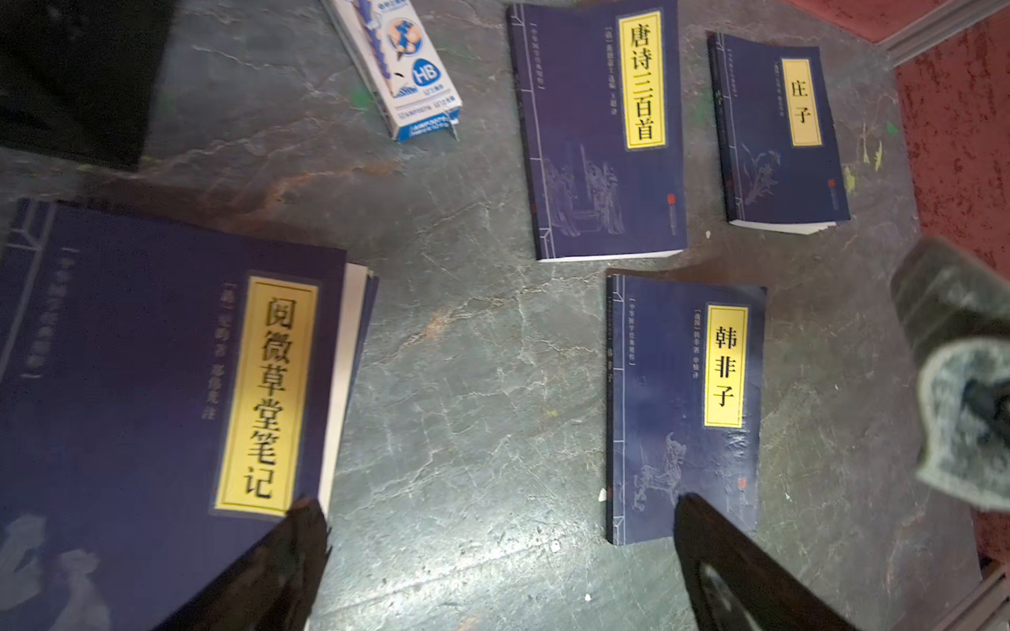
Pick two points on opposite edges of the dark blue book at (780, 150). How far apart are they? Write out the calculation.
Physical size ≈ 19.1 cm
Edges: (769, 44), (789, 232)
Apparent size = sqrt((789 - 769)^2 + (232 - 44)^2) = 189 px
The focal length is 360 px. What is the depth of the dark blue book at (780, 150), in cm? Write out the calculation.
Distance from the camera = focal length * physical size / apparent size = 360 * 19.1 / 189 = 36.4 cm
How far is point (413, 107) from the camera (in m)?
0.221
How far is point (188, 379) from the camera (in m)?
0.146
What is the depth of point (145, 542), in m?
0.140
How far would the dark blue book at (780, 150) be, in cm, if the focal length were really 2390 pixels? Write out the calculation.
Distance from the camera = focal length * physical size / apparent size = 2390 * 19.1 / 189 = 241.5 cm
